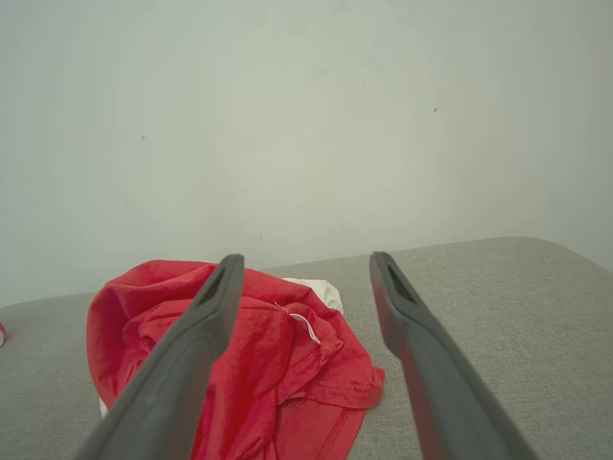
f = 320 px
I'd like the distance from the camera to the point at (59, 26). 57.4cm.
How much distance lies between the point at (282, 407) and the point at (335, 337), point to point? 6.8cm.
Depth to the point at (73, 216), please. 69.3cm.
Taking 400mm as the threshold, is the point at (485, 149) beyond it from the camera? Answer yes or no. Yes.
